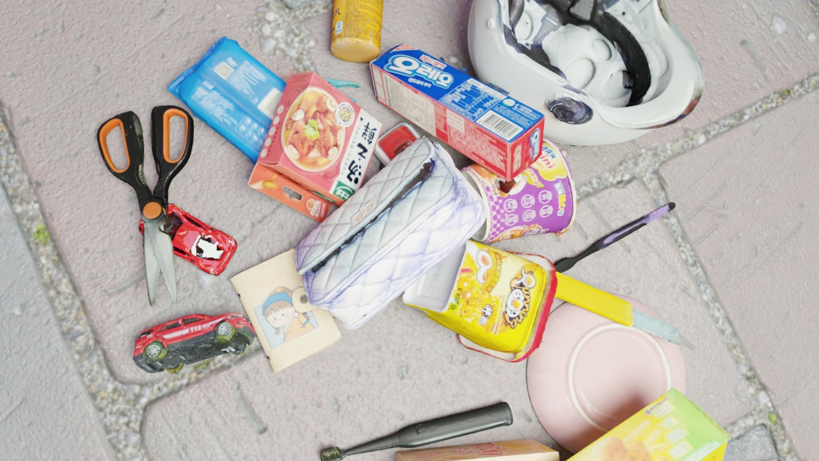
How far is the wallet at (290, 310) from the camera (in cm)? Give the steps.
Edge pixels: (262, 262), (308, 357)
Real size across the view ≈ 11.6 cm
Size in the image = sqrt((308 - 262)^2 + (357 - 262)^2) = 106 px
Focal length ≈ 590 px
Depth = focal length * real size / size in the image = 590 * 11.6 / 106 = 64.6 cm
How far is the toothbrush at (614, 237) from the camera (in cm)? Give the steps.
Edge pixels: (555, 269), (675, 205)
Real size across the view ≈ 16.4 cm
Size in the image = sqrt((675 - 555)^2 + (269 - 205)^2) = 136 px
Depth = focal length * real size / size in the image = 590 * 16.4 / 136 = 71.1 cm
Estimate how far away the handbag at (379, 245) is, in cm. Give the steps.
Edge pixels: (308, 302), (462, 174)
Real size across the view ≈ 20.1 cm
Size in the image = sqrt((462 - 308)^2 + (302 - 174)^2) = 200 px
Depth = focal length * real size / size in the image = 590 * 20.1 / 200 = 59.3 cm
